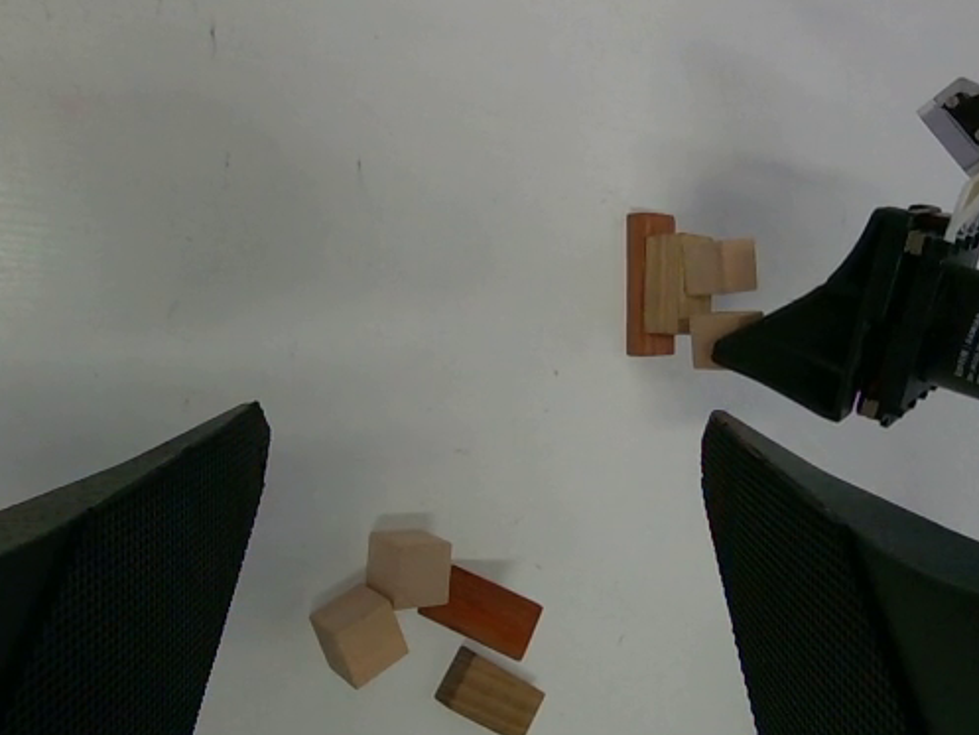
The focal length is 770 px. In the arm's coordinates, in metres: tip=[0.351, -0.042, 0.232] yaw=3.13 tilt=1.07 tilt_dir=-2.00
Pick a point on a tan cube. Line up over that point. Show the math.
Tan cube: at (408, 560)
Where the gripper would land: (189, 387)
Error right in the picture ≈ 0.096 m
Error up in the picture ≈ -0.081 m
Picture right, in the arm's axes = (cos(yaw), sin(yaw)) = (cos(3.13), sin(3.13)) = (-1.000, 0.012)
Picture up, in the arm's axes = (-sin(yaw), cos(yaw)) = (-0.012, -1.000)
Move = error right × picture right + error up × picture up = 0.096 × (-1.000, 0.012) + (-0.081) × (-0.012, -1.000) = (-0.095, 0.082) m
Goal = tip + move = (0.351, -0.042) + (-0.095, 0.082) = (0.256, 0.040) m
Length of the move = √((-0.095)² + 0.082²) = 0.125 m
Lined up before the move (within 0.02 m)? 0.125 ≥ 0.02, so no
